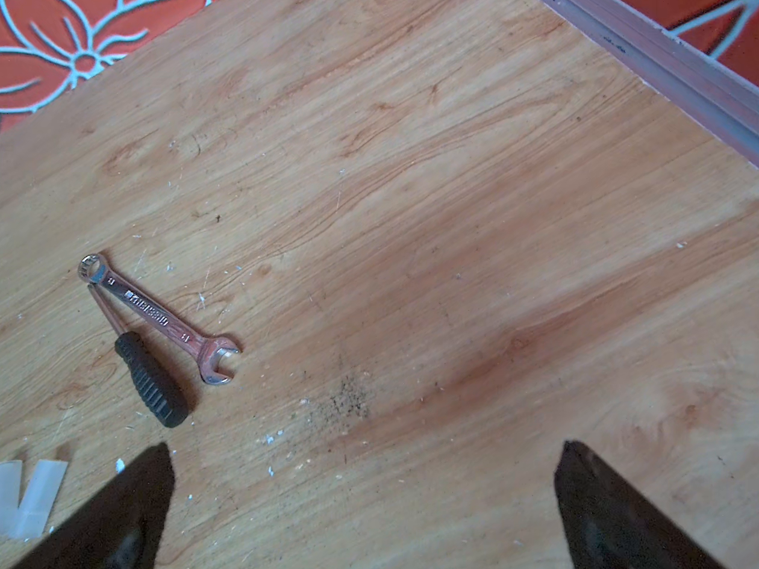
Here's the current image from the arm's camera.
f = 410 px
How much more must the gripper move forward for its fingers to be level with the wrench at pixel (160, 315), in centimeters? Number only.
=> 16.0
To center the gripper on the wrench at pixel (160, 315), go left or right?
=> left
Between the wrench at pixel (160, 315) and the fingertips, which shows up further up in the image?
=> the wrench at pixel (160, 315)
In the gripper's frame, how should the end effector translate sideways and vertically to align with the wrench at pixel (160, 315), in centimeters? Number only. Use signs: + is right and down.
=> (-13.5, 8.1)
